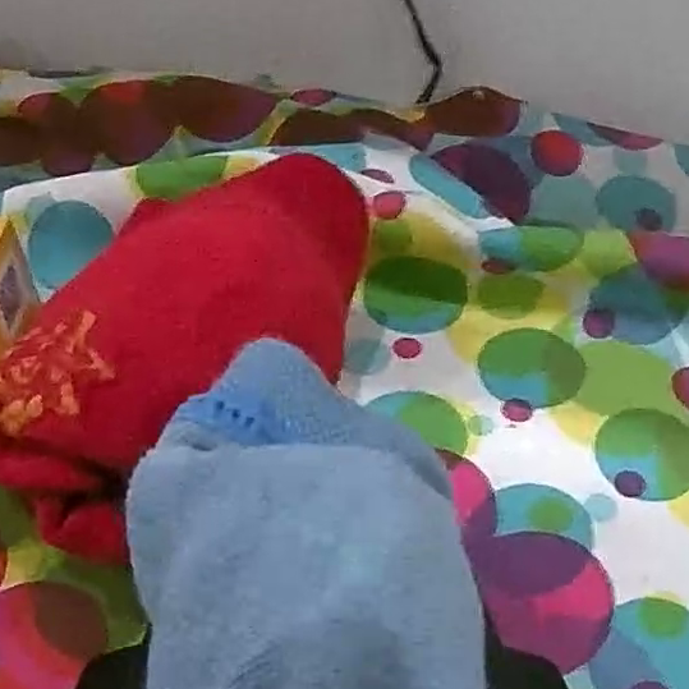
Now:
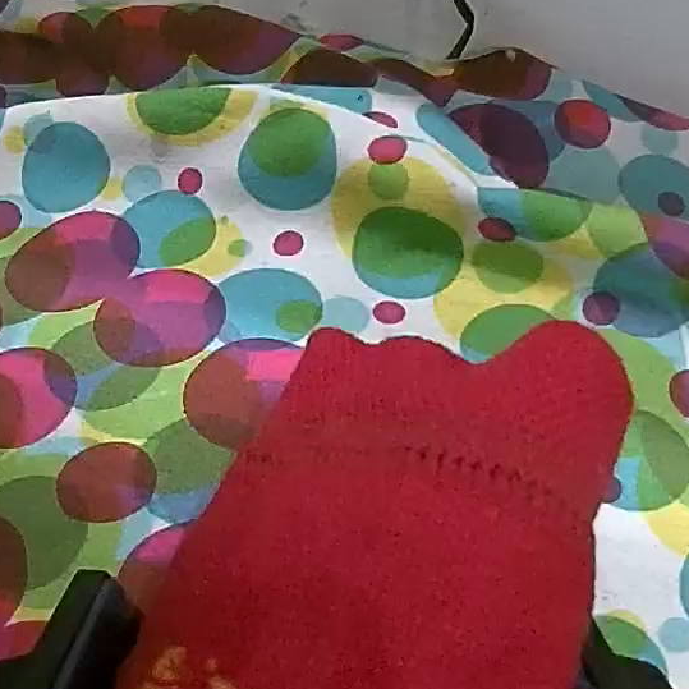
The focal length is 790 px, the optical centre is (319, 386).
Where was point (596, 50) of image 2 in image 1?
[559, 80]
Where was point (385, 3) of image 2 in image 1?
[353, 54]
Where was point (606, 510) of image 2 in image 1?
[633, 504]
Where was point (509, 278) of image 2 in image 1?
[512, 305]
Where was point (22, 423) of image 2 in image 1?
hidden
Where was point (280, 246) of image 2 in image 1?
hidden
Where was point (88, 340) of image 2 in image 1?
hidden
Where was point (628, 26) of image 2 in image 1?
[586, 55]
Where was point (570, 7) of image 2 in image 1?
[530, 42]
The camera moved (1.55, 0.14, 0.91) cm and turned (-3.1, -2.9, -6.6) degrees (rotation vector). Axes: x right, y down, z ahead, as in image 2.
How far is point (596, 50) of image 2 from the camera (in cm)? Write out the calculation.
Same point in image 1: (559, 80)
Lens distortion: too large to triangulate
Estimated depth ≈ 20.7 cm
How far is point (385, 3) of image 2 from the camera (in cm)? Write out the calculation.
Same point in image 1: (353, 54)
Lens distortion: too large to triangulate
Estimated depth ≈ 22.2 cm
